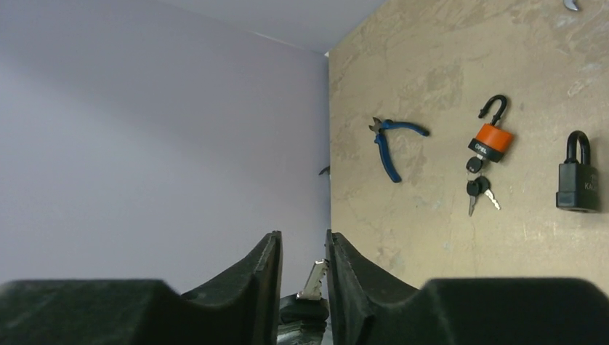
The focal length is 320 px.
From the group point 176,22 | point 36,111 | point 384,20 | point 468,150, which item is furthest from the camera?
point 176,22

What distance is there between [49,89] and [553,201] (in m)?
0.84

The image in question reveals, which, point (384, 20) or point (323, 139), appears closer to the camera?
point (384, 20)

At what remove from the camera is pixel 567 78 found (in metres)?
0.38

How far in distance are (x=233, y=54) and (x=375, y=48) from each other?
1.134 feet

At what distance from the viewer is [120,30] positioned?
673 millimetres

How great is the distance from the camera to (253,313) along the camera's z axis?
61 mm

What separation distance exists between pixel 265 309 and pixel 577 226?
0.43m

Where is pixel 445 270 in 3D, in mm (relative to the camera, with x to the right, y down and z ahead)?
(227, 158, 502)

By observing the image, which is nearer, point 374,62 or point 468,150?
point 468,150

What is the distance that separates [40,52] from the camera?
60.2 cm

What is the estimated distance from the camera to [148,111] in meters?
0.68

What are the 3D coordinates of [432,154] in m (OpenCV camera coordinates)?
(0.222, -0.031, 0.545)

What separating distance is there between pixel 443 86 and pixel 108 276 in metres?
0.70

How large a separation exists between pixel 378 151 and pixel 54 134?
63.0 centimetres

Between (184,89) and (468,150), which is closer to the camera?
(468,150)

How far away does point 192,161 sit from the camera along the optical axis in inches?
27.68

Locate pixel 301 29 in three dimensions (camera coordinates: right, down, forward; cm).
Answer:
(-0.6, -36.7, 81.3)

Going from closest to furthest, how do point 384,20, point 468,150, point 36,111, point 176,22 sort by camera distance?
1. point 468,150
2. point 36,111
3. point 384,20
4. point 176,22

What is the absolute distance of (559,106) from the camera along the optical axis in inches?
14.96

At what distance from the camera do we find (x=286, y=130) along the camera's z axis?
827mm

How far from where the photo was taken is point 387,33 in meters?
0.68

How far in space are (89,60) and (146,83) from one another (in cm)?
10.9
